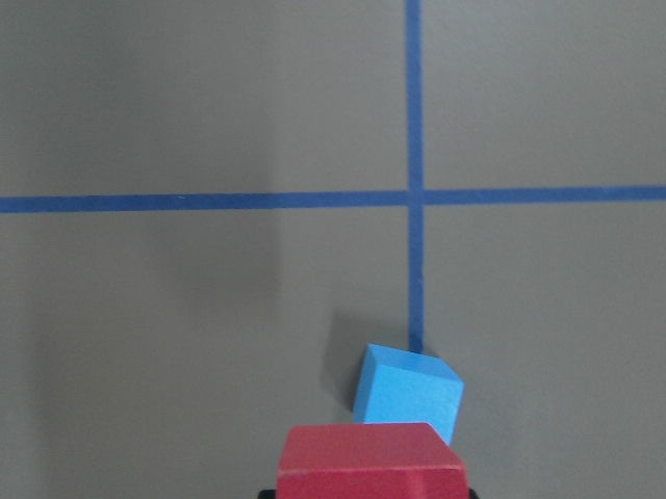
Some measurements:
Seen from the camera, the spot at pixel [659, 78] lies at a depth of 0.31 metres.
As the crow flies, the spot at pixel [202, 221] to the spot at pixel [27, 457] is 0.19 metres.
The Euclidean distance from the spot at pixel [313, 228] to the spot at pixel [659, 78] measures 0.24 metres.
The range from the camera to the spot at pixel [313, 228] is 0.31 metres.
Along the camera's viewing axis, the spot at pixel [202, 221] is 0.30 metres out.
